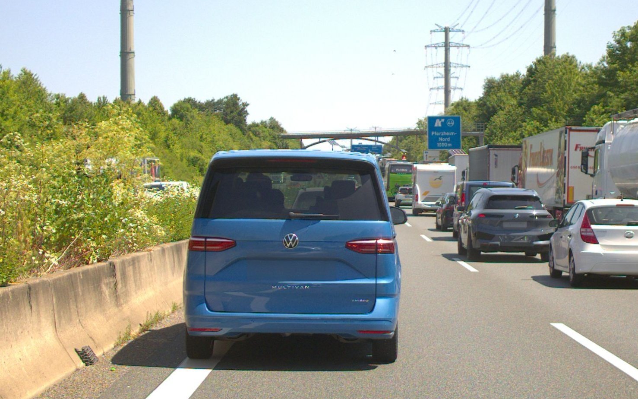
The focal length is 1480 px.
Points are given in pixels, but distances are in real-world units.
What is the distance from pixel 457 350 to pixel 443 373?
1988 millimetres

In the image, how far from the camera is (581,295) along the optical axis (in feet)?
73.2

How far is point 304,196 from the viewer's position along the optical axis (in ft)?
40.7

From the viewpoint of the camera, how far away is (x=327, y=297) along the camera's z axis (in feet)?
40.6

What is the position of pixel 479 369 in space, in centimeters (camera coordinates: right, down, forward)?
(140, 147, 1288)

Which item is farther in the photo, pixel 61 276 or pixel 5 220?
pixel 61 276

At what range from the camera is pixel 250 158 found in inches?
489

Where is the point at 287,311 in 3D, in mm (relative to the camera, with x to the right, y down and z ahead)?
(-265, 933, 12352)

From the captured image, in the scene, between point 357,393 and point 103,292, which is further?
point 103,292

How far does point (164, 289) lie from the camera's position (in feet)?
57.9

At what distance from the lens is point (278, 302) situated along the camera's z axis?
1236 centimetres

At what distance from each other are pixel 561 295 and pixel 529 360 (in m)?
9.09

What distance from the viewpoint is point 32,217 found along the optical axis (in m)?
12.5

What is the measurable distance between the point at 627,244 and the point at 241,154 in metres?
12.6

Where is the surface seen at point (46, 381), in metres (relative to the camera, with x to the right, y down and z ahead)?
(-1.97, 1.31, 10.75)

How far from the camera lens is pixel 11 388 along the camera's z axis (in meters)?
9.96

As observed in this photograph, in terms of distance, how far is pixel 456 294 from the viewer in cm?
2219

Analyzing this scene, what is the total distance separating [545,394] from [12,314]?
13.3ft

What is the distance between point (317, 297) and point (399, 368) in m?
1.07

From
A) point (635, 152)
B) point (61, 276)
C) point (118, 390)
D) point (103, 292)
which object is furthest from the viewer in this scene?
point (635, 152)

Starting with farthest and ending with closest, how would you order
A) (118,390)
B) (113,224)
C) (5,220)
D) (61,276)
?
(113,224), (61,276), (5,220), (118,390)

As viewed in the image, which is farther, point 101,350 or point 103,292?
point 103,292

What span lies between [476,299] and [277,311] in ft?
30.8
